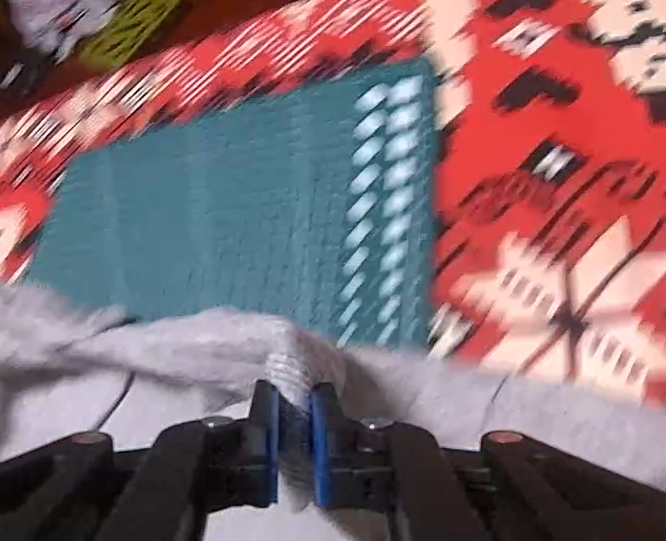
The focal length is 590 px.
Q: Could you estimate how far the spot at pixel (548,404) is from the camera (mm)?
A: 204 millimeters
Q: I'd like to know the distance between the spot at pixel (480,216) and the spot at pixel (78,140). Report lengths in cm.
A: 35.8 centimeters
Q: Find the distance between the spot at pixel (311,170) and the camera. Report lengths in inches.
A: 12.6 inches
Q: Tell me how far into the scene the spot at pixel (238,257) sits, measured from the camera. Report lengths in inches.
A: 12.3 inches
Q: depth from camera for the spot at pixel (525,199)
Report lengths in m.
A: 0.253 meters
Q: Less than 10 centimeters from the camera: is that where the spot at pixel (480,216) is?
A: nope
